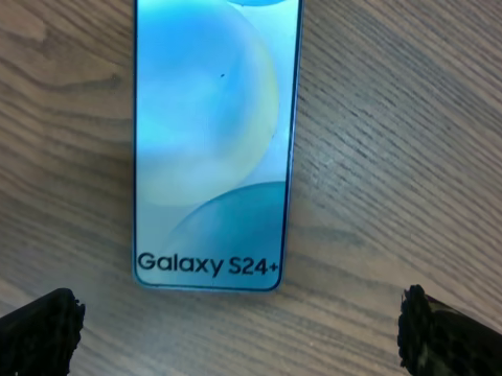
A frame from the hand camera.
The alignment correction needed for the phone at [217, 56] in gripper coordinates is 0.5 inches to the left and 2.3 inches up.
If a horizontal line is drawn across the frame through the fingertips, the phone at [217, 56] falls above it.
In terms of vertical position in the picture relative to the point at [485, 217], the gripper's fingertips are further down.
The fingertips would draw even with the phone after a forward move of 3.8 inches.
